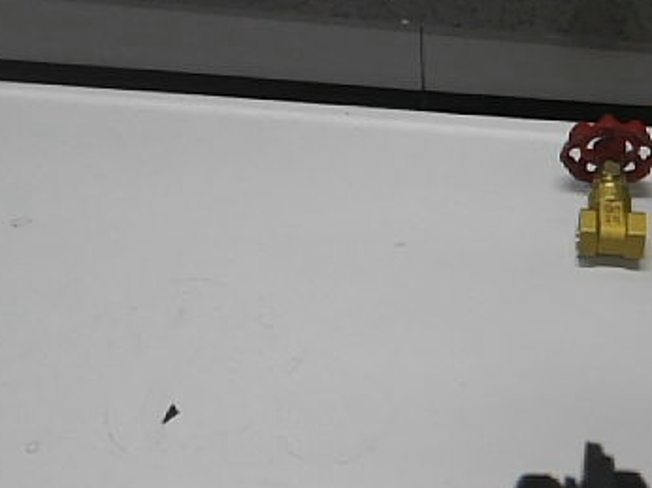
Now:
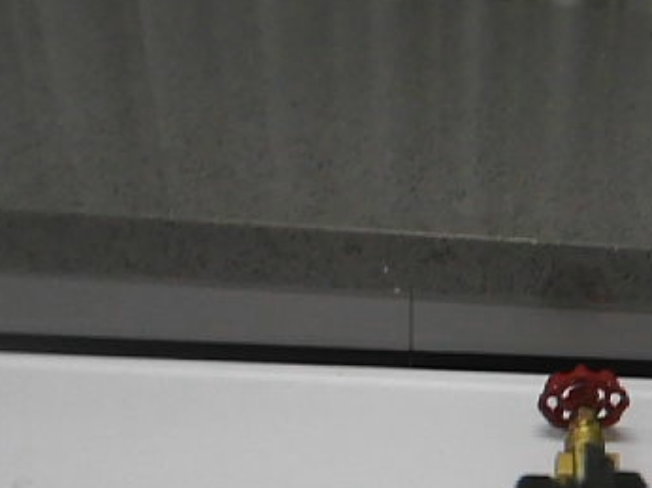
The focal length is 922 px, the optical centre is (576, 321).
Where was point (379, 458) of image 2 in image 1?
[392, 209]
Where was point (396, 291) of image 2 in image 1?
[404, 22]
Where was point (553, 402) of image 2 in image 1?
[576, 153]
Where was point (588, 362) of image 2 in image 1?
[617, 109]
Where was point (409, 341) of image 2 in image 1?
[421, 80]
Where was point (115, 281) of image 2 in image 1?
[96, 3]
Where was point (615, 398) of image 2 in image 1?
[644, 151]
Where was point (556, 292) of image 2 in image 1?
[583, 29]
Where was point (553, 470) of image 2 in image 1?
[575, 227]
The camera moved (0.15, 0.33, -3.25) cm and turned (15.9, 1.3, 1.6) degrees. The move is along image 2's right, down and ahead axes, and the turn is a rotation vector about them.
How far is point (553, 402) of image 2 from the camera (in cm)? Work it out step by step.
Match in image 1: (576, 153)
Lens distortion: small
With the camera's turn undone = (576, 153) rotated by (-15.9, -1.3, -1.6) degrees = (554, 411)
Parallax in y = 411 - 402 = 9 px, too small to triangulate
Estimated depth ≈ 54.1 cm
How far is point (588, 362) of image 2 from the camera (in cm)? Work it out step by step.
Match in image 1: (617, 109)
Lens distortion: small
With the camera's turn undone = (617, 109) rotated by (-15.9, -1.3, -1.6) degrees = (593, 368)
Parallax in y = 368 - 362 = 6 px, too small to triangulate
Estimated depth ≈ 61.1 cm
